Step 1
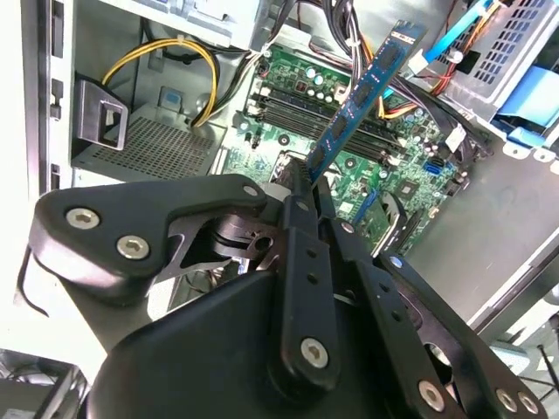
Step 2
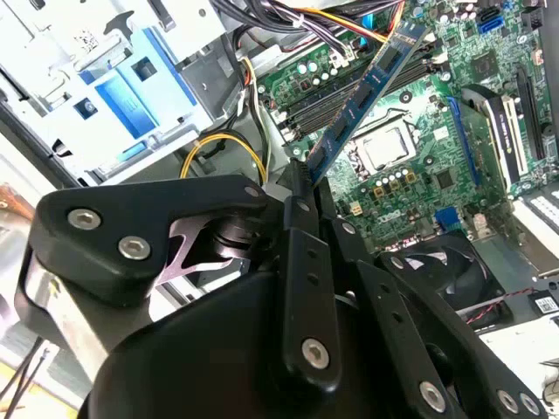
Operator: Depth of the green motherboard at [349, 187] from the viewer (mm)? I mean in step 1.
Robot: Estimated at 383 millimetres.
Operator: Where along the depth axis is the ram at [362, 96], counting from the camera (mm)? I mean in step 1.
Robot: Estimated at 150 millimetres.
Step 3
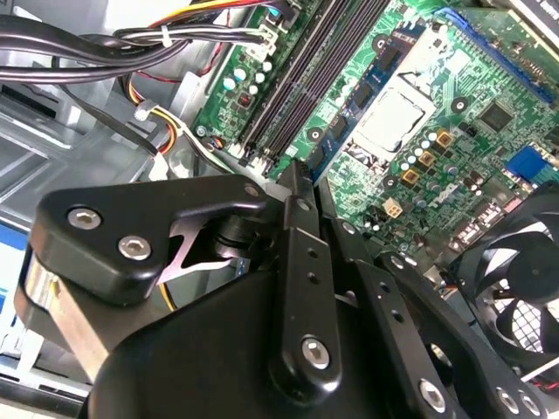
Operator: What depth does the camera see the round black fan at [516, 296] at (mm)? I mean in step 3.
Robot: About 211 millimetres from the camera.
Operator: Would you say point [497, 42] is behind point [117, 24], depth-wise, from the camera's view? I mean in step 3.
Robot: Nope
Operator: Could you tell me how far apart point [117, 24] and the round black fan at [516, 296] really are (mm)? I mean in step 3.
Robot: I get 315 millimetres.
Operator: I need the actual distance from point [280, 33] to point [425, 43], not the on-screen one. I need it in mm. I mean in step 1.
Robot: Best guess: 134 millimetres.
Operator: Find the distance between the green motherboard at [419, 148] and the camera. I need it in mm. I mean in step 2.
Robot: Approximately 356 millimetres.
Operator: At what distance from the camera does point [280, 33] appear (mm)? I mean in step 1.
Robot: That's 308 millimetres.
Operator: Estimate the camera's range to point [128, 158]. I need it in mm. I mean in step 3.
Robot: Looks like 191 millimetres.
